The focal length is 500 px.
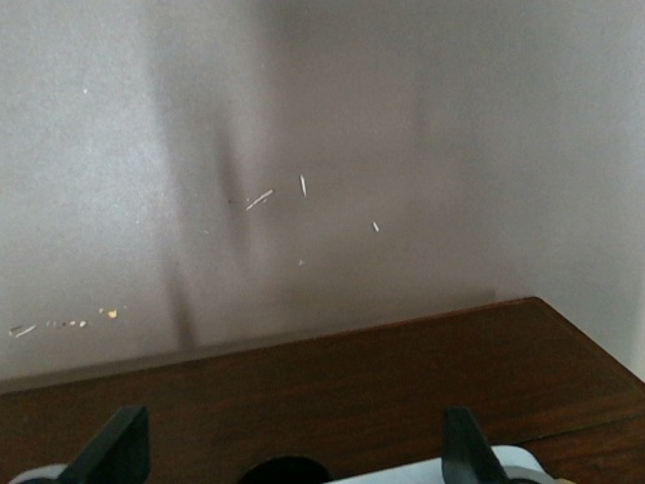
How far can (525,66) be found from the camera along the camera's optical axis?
260 mm

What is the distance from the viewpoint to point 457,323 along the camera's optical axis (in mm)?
290

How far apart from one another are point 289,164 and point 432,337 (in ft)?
0.407

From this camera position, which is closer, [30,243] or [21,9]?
[21,9]

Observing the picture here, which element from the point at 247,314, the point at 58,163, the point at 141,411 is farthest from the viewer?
the point at 247,314

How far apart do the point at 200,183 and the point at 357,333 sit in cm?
12.1

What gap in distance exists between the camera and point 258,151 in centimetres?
25.2

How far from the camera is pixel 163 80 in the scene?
233 mm

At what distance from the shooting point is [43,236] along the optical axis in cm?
24.9

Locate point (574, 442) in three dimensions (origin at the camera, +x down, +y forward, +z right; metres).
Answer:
(0.081, 0.203, 0.103)

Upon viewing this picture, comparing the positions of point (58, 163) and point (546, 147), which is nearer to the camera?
point (58, 163)

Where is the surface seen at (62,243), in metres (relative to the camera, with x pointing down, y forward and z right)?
(0.001, 0.251, -0.131)

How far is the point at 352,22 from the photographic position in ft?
0.782

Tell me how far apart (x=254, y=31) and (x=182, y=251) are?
4.57 inches

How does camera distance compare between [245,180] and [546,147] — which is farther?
[546,147]

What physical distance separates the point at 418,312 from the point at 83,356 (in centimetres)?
19.3

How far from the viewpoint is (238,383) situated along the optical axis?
10.11 inches

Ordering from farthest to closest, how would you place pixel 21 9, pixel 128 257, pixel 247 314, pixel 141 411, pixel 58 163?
pixel 247 314
pixel 128 257
pixel 58 163
pixel 21 9
pixel 141 411

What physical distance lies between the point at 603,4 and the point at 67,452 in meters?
0.340

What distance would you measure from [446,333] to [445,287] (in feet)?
0.103

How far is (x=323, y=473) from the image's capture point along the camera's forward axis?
0.638 feet

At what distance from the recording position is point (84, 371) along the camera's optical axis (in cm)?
27.9

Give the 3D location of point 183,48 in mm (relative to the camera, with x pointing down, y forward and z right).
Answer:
(-90, 229, -64)
